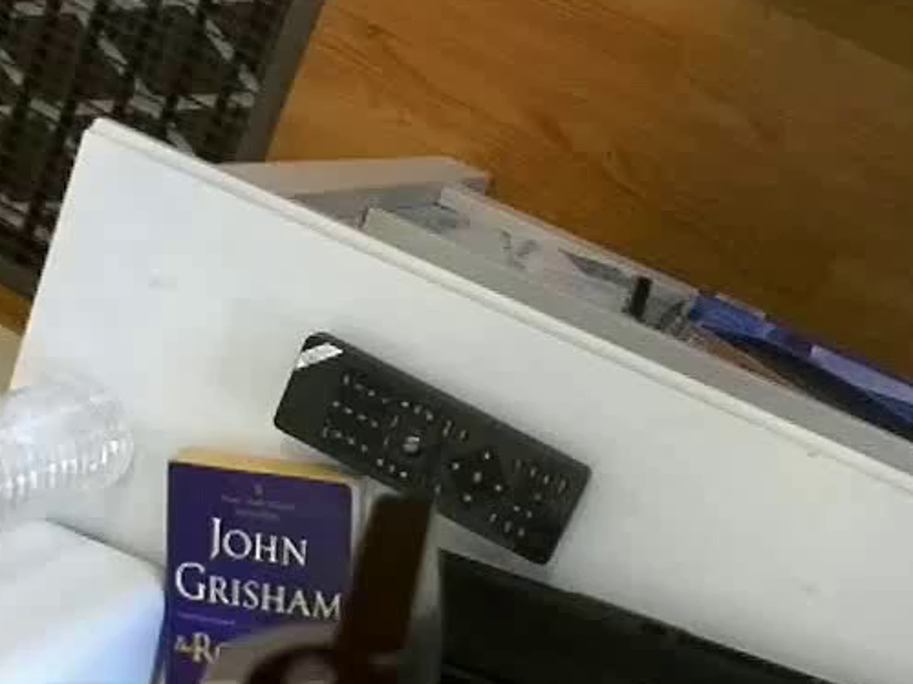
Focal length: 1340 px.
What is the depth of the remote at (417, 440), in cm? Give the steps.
Physical span ≈ 16.0 cm
Edges: (291, 377), (568, 517)
Span in the image = √((568 - 291)² + (517 - 377)²) = 310 px
Distance = focal length · physical span / span in the image = 1340 · 16.0 / 310 = 69.2 cm
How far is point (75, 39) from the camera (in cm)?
143.8
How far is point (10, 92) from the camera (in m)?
1.469
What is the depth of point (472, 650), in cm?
64.1
